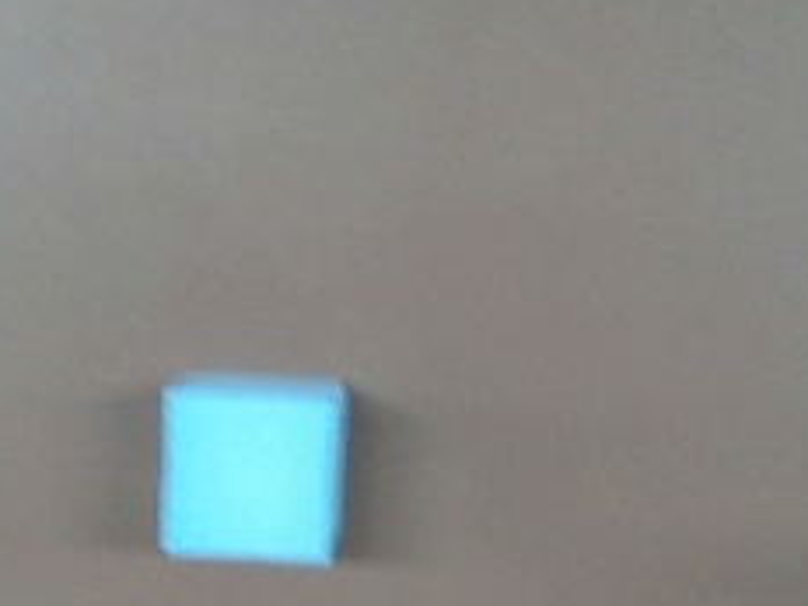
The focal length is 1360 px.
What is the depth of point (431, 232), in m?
0.529
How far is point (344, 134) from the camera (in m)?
0.523
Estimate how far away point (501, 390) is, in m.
0.540
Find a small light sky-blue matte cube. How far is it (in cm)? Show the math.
Location: (250, 443)
Edge pixels: (246, 558), (257, 376)
Span in pixels = √((257 - 246)² + (558 - 376)²) = 182 px
Actual span ≈ 6.6 cm
Distance from the camera = focal length · actual span / span in pixels = 1360 · 6.6 / 182 = 49.3 cm
